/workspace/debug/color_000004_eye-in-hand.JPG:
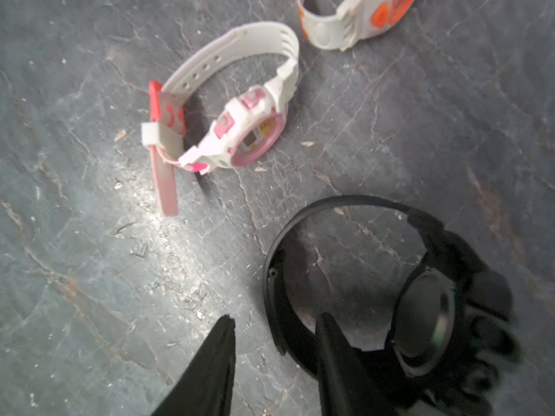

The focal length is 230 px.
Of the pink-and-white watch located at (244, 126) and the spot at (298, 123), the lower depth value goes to the pink-and-white watch located at (244, 126).
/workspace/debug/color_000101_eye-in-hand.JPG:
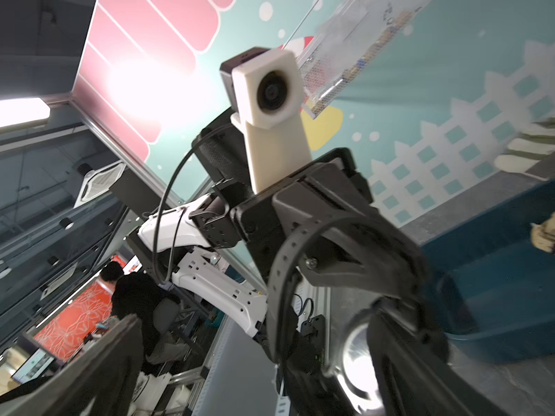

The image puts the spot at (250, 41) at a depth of 20.7 inches.
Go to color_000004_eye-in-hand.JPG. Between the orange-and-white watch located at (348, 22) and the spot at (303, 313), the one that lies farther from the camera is the spot at (303, 313).
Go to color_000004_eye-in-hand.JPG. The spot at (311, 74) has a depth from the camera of 4.0 inches.
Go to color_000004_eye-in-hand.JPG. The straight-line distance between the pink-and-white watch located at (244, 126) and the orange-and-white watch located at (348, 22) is 2.1 inches.
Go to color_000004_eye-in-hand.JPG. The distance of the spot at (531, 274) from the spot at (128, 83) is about 8.3 inches.
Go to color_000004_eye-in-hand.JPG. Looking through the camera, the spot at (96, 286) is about 4.6 inches away.
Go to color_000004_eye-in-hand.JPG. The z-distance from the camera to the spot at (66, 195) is 4.3 inches.
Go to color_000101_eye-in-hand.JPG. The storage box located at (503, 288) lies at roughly 14.1 inches from the camera.
